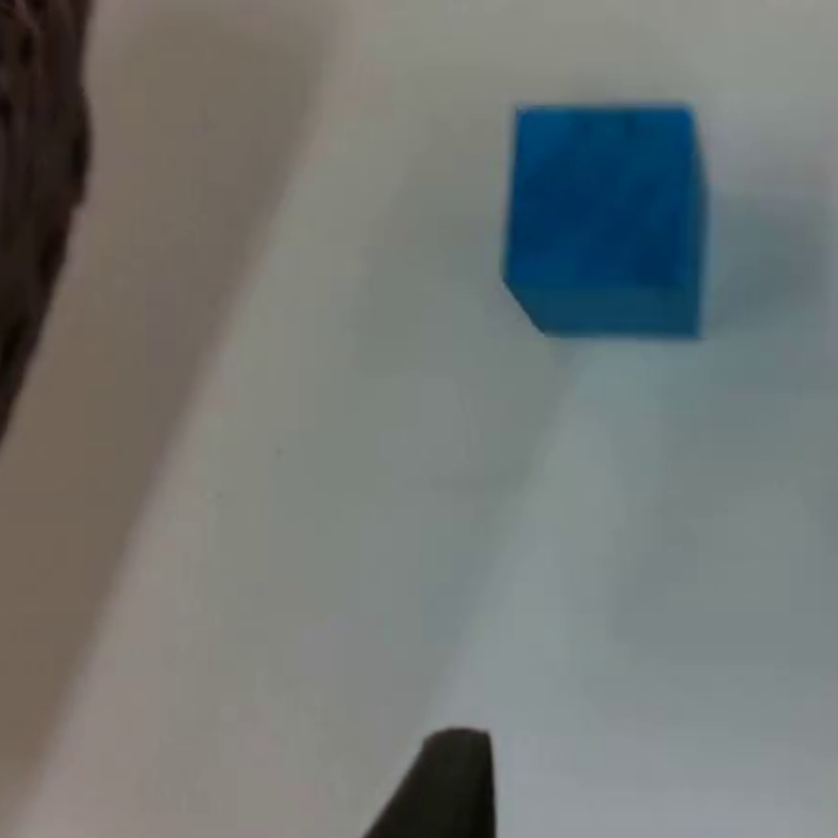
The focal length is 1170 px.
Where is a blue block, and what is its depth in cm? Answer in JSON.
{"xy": [606, 217], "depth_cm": 29.4}
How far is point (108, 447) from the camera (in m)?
0.363
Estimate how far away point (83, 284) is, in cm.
37.6
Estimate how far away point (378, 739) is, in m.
0.327
